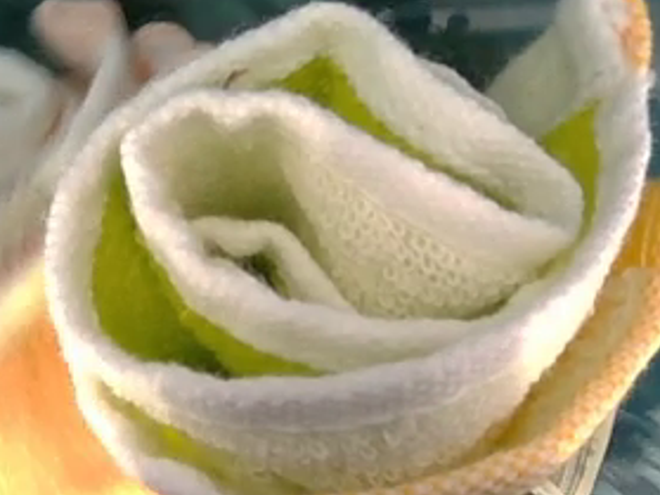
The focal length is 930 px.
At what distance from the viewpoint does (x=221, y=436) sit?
0.255 ft

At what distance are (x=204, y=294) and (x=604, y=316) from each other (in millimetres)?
37

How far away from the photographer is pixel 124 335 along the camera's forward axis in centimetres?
8.4

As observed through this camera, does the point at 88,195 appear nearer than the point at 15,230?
Yes

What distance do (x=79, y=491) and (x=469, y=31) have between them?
3.77 inches

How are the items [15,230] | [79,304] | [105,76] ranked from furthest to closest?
[105,76] → [15,230] → [79,304]

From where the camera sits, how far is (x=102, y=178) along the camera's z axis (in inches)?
3.42

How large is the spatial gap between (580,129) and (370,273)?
0.081 feet

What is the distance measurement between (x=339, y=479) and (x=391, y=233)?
0.072 feet

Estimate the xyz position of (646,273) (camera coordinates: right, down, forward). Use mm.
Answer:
(30, 2, 86)

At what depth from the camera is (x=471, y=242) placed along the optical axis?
8.0 cm

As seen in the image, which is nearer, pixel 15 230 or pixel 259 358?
pixel 259 358

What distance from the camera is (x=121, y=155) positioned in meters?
0.09

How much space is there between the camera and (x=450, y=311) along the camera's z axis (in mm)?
82

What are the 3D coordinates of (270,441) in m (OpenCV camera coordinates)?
(-0.005, 0.016, 0.078)

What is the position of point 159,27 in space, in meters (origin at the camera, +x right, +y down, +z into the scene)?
(-0.026, -0.033, 0.145)

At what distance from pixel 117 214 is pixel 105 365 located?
0.051 feet

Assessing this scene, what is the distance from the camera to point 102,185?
87mm

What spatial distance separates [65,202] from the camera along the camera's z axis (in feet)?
0.28

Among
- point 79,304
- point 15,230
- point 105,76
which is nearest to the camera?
point 79,304

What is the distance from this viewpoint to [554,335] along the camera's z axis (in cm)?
7.9
